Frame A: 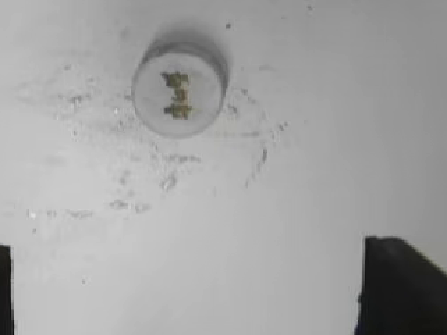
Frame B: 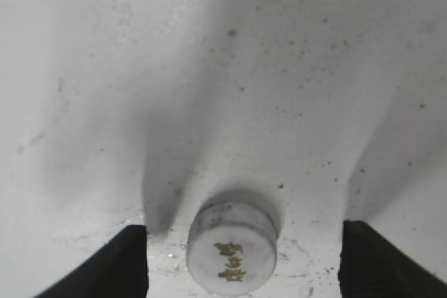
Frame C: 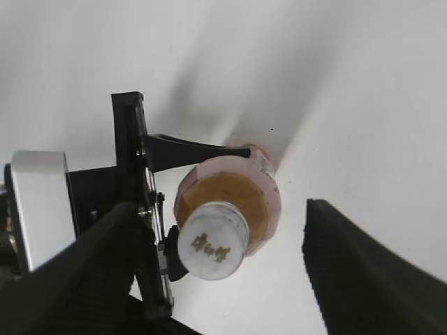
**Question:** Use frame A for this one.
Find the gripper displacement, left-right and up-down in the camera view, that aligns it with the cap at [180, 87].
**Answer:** left 0.1 centimetres and up 0.5 centimetres

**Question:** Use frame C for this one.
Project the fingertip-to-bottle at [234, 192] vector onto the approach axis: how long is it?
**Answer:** 4.7 centimetres

